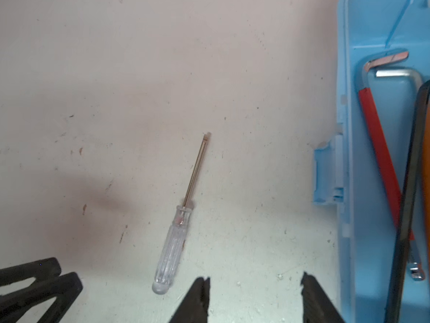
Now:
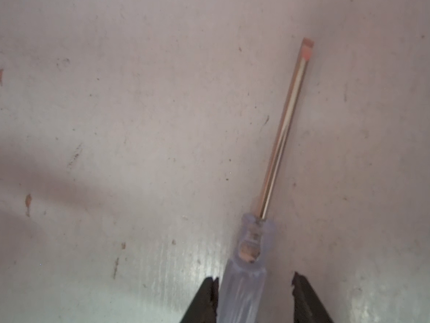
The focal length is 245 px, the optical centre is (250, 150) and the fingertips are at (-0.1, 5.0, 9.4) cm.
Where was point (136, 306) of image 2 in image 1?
[128, 256]
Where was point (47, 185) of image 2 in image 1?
[95, 199]
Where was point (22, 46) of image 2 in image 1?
[92, 138]
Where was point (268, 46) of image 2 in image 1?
[193, 136]
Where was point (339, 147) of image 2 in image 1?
[219, 176]
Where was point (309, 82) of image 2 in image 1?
[208, 150]
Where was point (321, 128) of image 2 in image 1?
[213, 169]
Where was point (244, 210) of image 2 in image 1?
[178, 203]
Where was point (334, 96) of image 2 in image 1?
[218, 156]
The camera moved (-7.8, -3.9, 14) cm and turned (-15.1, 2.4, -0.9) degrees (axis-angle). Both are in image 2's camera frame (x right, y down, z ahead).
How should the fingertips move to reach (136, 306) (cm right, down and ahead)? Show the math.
Match in image 1: (128, 256)
Lens distortion: small
With the camera's turn undone = (128, 256) rotated by (15.1, -2.4, 0.9) degrees = (123, 185)
Shift in y = 185 − 306 = -121 px
Pixels from centre = 185 − 150 = 35 px
Depth = (focal length × move down − pixels from centre × move ahead) ÷ shift = (245 × (-3.9) − 35 × 14) ÷ (-121) = (-955.5 − 490) ÷ (-121) = -1445.5 ÷ (-121) = 11.9 cm
Right of the camera ≈ -5.6 cm
Down from the camera ≈ 7.1 cm
From the fingertips = (right, down, depth) − fingertips = (-5.6, 7.1, 11.9) − (-0.1, 5.0, 9.4) = (-5.5, 2.1, 2.5) cm
Between the fingers? no
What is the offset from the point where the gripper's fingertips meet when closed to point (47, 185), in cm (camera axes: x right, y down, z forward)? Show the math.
Match in image 1: (95, 199)
Lens distortion: small, but non-square pixels can throw off triangulation
Estimated depth ≈ 12.3 cm
Right of the camera = (x − centre x) × depth ÷ focal length = (47 − 250) × 12.3 ÷ 245 = -10.2 cm
Down from the camera = (y − centre y) × depth ÷ focal length = (185 − 150) × 12.3 ÷ 245 = 1.8 cm
From the fingertips = (right, down, depth) − fingertips = (-10.2, 1.8, 12.3) − (-0.1, 5.0, 9.4) = (-10.1, -3.2, 2.9) cm
Between the fingers? no
